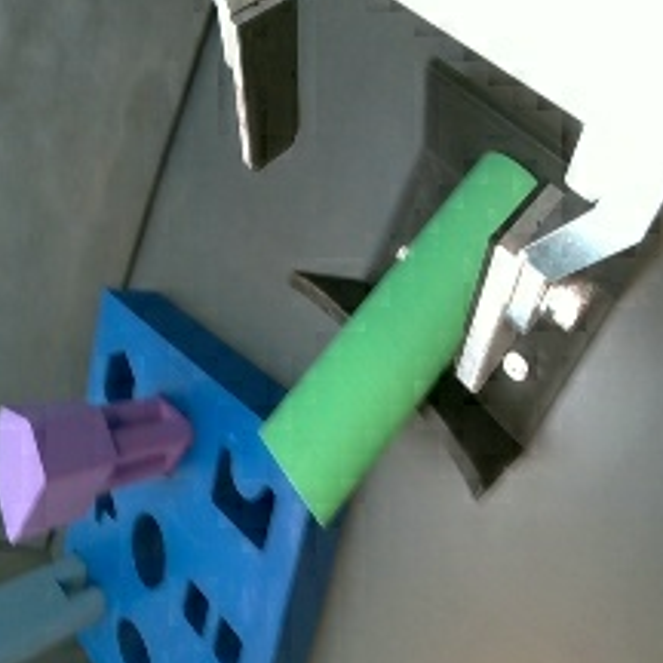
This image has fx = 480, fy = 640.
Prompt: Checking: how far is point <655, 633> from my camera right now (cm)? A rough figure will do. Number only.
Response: 22

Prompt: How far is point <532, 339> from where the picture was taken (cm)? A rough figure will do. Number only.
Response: 24

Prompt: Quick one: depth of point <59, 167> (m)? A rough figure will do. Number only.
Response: 0.40

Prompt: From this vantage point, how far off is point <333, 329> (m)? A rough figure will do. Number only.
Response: 0.32

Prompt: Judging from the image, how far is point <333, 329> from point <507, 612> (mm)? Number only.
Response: 162

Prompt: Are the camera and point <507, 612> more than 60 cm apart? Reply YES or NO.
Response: NO

